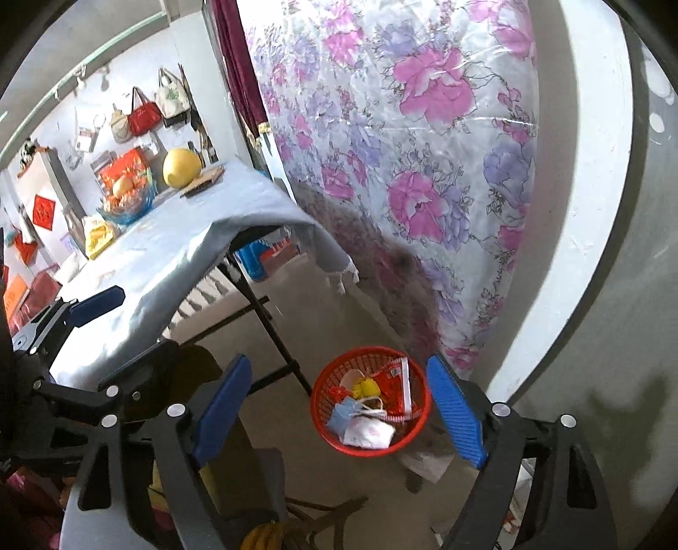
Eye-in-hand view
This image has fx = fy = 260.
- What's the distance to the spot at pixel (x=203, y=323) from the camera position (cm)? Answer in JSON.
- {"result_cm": 129.0}
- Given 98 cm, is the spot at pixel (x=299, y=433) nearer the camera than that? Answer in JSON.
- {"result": true}
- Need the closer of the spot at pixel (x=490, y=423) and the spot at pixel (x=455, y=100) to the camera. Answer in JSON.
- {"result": "spot at pixel (x=490, y=423)"}
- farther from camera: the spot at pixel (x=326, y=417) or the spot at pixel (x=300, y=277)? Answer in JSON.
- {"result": "spot at pixel (x=300, y=277)"}
